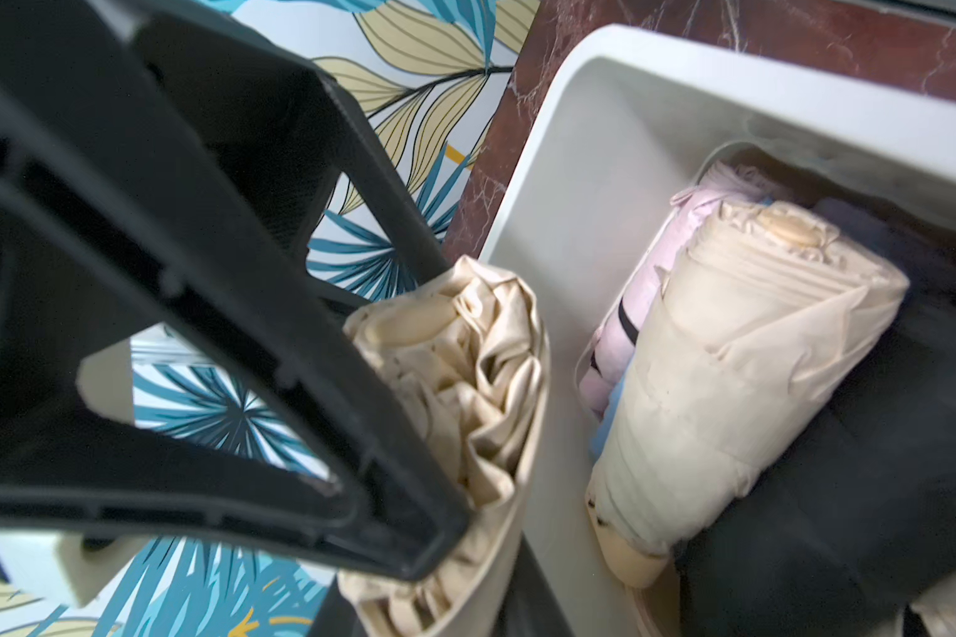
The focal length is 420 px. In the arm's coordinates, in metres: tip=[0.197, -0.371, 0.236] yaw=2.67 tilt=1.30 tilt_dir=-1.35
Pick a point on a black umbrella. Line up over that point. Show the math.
Black umbrella: pixel (877, 470)
Where the gripper would land: (785, 505)
Offset right in the image ≈ 0.027 m
Offset up in the image ≈ 0.011 m
Image right, in the arm's axes = (cos(yaw), sin(yaw)) = (cos(2.67), sin(2.67)) = (-0.891, 0.454)
Image up, in the arm's axes = (-sin(yaw), cos(yaw)) = (-0.454, -0.891)
Move = offset right × image right + offset up × image up = 0.027 × (-0.891, 0.454) + 0.011 × (-0.454, -0.891) = (-0.029, 0.002) m
New position = tip + move = (0.197, -0.371) + (-0.029, 0.002) = (0.168, -0.369) m
Distance to move = √((-0.029)² + 0.002²) = 0.029 m
Lined up before the move (within 0.02 m)? 0.029 ≥ 0.02, so no
